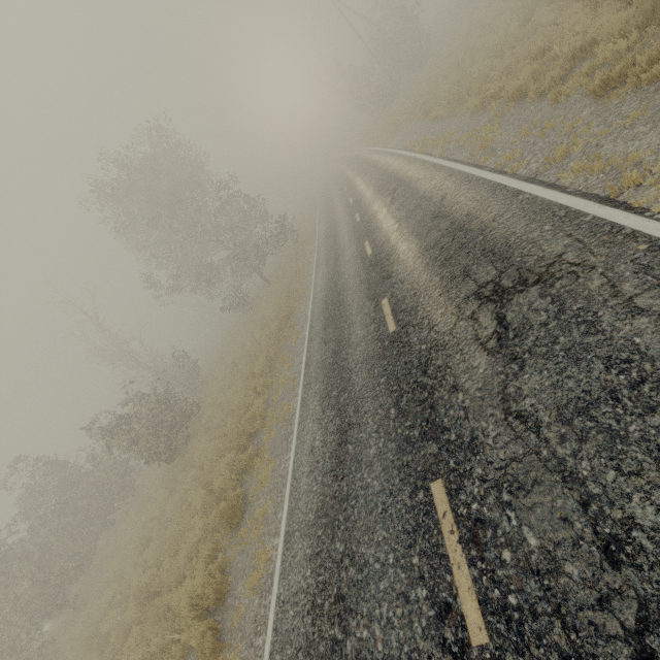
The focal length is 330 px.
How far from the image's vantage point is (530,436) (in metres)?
3.47

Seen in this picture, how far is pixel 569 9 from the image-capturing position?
355 inches

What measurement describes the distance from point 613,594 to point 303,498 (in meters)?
4.84

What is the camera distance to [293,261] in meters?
27.4

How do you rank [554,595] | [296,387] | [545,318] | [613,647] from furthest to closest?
[296,387]
[545,318]
[554,595]
[613,647]

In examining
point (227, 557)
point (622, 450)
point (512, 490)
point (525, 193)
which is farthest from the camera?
point (227, 557)

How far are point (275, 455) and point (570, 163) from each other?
907 centimetres

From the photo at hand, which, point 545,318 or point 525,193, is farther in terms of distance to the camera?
point 525,193

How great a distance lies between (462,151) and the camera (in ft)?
34.8

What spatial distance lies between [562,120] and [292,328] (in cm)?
1127

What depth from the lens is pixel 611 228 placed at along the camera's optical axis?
427 centimetres

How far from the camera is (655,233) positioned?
148 inches

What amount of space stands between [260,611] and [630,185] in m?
8.85

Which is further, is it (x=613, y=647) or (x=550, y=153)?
(x=550, y=153)

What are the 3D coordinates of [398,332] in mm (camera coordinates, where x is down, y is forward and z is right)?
(53, 6801, 1413)

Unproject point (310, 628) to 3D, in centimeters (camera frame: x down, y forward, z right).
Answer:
(397, 438, -25)

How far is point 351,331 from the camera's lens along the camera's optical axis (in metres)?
8.84

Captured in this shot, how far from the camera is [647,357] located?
3078 millimetres

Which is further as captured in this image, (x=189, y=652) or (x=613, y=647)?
(x=189, y=652)

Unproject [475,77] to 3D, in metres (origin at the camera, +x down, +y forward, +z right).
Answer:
(-10.28, 13.46, 5.95)

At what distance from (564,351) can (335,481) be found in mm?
4019

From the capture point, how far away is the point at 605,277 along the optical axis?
3893mm
